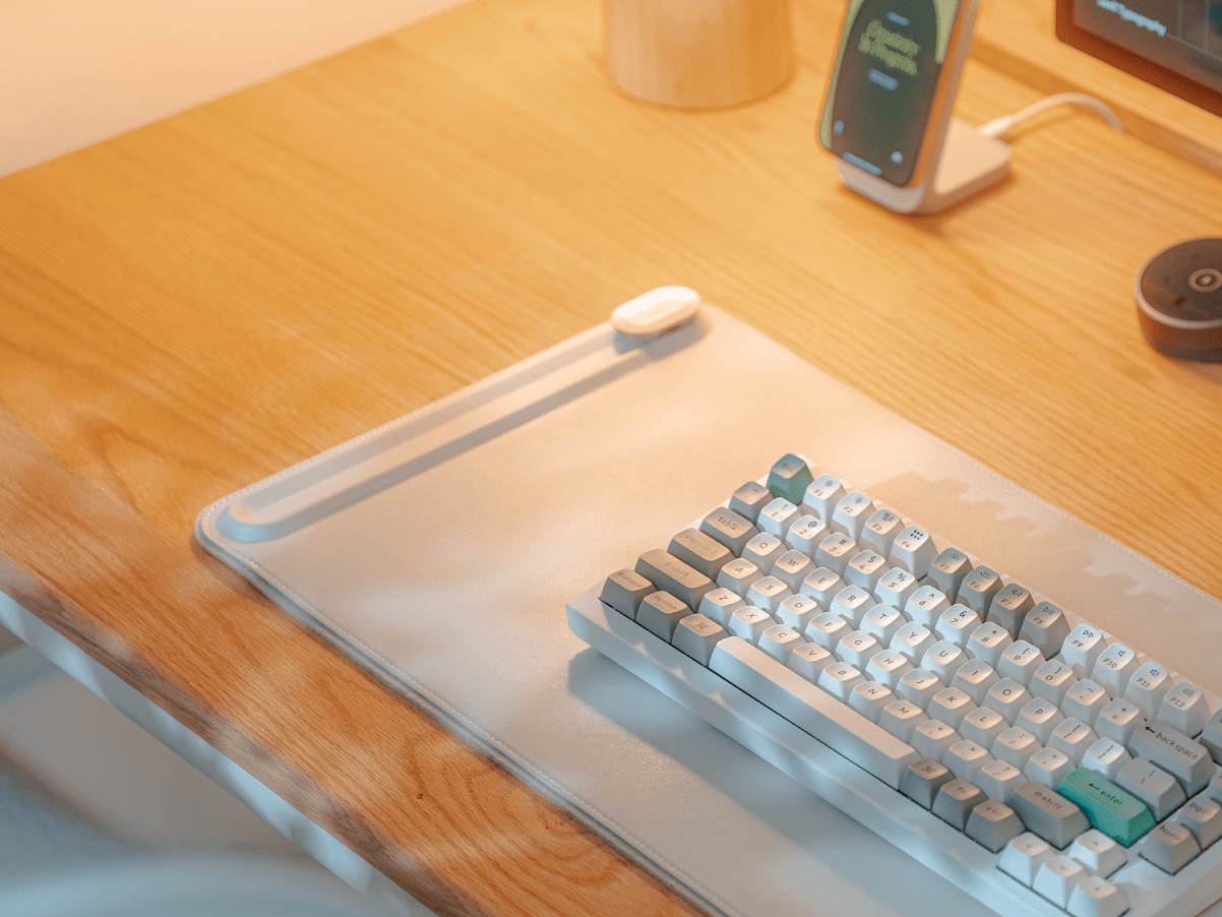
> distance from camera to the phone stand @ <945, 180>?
5.2 feet
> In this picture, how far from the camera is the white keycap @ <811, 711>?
3.9 feet
